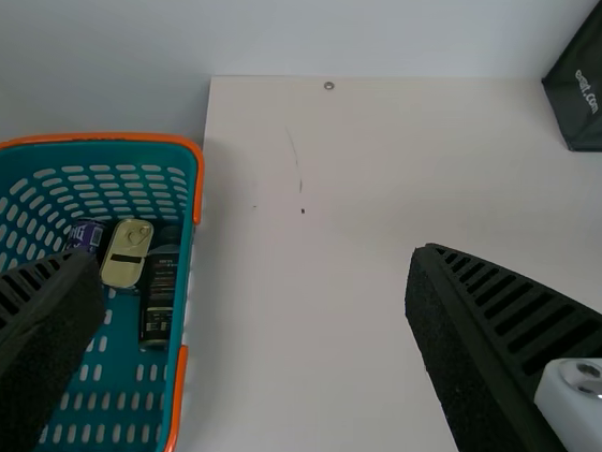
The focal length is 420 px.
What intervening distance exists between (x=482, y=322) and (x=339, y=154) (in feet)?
1.57

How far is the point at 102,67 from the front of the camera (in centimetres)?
58.1

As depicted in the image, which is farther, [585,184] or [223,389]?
[585,184]

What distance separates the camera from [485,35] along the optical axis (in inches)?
21.84

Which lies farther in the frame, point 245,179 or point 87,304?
point 245,179

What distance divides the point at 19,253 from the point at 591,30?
76.3cm

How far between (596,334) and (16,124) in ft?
2.65

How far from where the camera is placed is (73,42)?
21.41 inches

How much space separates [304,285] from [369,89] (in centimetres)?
30.9

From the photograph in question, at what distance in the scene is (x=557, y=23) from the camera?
53.9 centimetres

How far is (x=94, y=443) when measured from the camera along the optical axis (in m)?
0.51

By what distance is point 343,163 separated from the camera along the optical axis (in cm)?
54.3

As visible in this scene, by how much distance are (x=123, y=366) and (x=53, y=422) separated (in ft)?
0.34

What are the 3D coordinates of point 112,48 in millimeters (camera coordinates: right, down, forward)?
(-258, -241, 554)

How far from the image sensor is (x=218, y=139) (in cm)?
55.5

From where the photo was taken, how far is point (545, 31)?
550 millimetres

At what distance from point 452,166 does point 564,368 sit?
0.51m

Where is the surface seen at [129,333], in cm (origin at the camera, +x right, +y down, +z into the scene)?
(-23.7, 14.8, 56.9)

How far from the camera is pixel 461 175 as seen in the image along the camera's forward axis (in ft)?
1.77

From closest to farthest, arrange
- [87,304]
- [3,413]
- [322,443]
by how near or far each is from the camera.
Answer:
[3,413] < [87,304] < [322,443]

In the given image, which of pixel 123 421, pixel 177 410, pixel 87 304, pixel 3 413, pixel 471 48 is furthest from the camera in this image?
pixel 471 48

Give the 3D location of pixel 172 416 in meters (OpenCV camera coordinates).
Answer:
(-0.107, 0.158, 0.345)

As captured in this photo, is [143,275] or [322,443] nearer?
[322,443]
